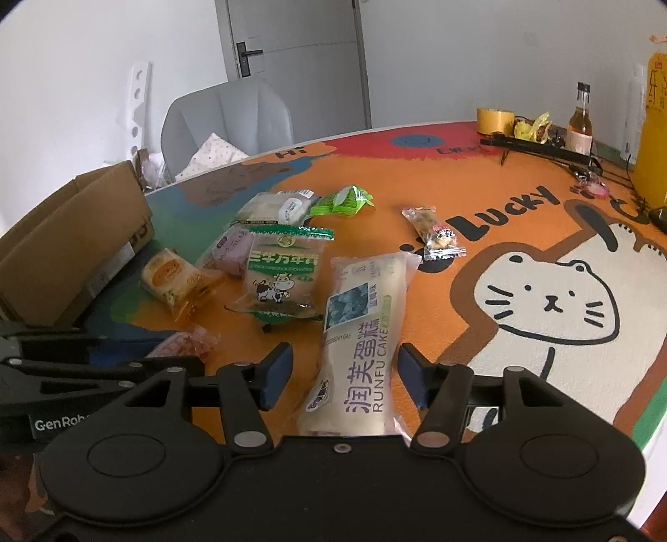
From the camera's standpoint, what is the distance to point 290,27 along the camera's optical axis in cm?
145.3

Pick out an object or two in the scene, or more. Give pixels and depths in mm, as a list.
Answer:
- white Runfu cake packet (359, 334): 135 mm
- grey chair (227, 121): 994 mm

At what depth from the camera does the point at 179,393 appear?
7.1cm

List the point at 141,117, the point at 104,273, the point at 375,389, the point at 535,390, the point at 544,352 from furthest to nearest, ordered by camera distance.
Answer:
the point at 141,117
the point at 104,273
the point at 544,352
the point at 375,389
the point at 535,390

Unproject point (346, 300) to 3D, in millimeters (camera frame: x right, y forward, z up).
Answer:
(2, 156, -13)

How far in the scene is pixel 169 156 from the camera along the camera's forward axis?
2.935 feet

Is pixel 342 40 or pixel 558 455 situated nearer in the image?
pixel 558 455

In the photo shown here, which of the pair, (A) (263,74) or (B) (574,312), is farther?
(A) (263,74)

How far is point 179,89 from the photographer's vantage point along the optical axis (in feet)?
4.71

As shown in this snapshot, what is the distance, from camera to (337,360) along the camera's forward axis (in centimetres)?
12.6

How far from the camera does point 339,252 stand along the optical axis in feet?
0.85

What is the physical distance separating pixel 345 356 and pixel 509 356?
10.3 centimetres

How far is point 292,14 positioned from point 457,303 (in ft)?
6.74

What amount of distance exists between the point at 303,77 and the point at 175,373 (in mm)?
2063

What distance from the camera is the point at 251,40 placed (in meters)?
1.43

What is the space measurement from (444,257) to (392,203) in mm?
109

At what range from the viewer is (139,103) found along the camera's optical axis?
134.3 cm

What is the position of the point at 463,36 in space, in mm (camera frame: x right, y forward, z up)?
(475, 885, 940)
